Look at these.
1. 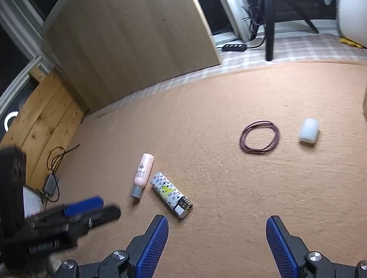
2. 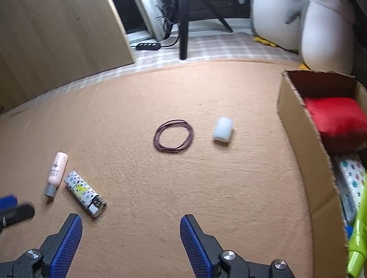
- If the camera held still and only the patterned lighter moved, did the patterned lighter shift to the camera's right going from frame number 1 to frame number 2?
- No.
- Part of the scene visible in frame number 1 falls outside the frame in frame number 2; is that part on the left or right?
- Left.
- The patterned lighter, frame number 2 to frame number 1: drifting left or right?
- Right.
